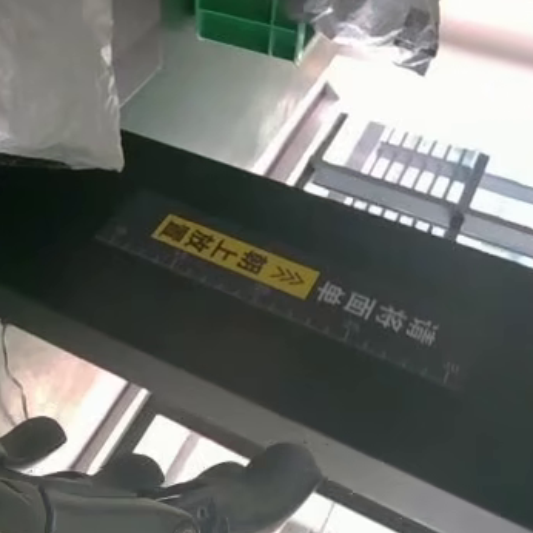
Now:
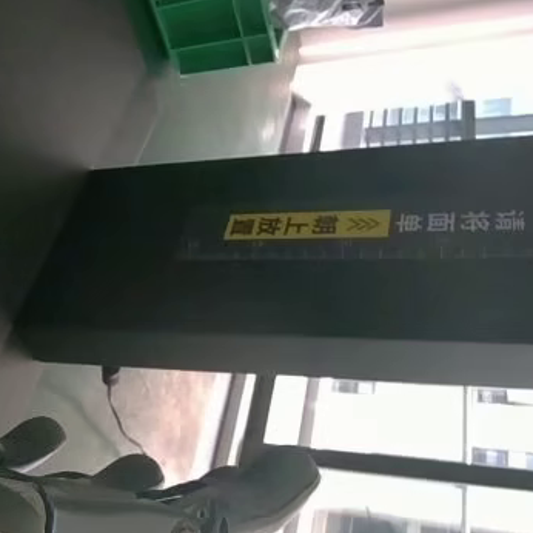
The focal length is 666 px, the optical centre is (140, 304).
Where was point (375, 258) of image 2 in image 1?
[283, 316]
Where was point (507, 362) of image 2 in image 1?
[356, 469]
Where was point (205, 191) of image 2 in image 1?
[156, 179]
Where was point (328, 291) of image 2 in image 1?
[224, 333]
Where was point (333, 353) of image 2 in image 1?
[203, 396]
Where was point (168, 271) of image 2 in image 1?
[84, 249]
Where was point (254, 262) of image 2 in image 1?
[169, 274]
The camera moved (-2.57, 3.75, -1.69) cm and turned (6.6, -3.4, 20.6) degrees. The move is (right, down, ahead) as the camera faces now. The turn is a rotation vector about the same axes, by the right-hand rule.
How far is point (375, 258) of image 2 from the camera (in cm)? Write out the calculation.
Match in image 1: (283, 316)
Lens distortion: small
Corrected for the turn = (283, 316) rotated by (-6.6, 3.4, -20.6) degrees = (334, 333)
Disparity in y = 333 - 258 = 75 px
Pixels from centre = 333 - 304 = 29 px
Depth = (focal length * move down - pixels from centre * move ahead) / disparity = (666 * 3.75 - 29 * (-1.69)) / 75 = (2497.5 - (-49.01)) / 75 = 2546.51 / 75 = 34.0 cm
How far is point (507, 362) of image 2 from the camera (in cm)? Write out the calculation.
Match in image 1: (356, 469)
Lens distortion: small
Corrected for the turn = (356, 469) rotated by (-6.6, 3.4, -20.6) degrees = (468, 456)
Disparity in y = 456 - 362 = 94 px
Pixels from centre = 456 - 304 = 152 px
Depth = (focal length * move down - pixels from centre * move ahead) / disparity = (666 * 3.75 - 152 * (-1.69)) / 94 = (2497.5 - (-256.88)) / 94 = 2754.38 / 94 = 29.3 cm
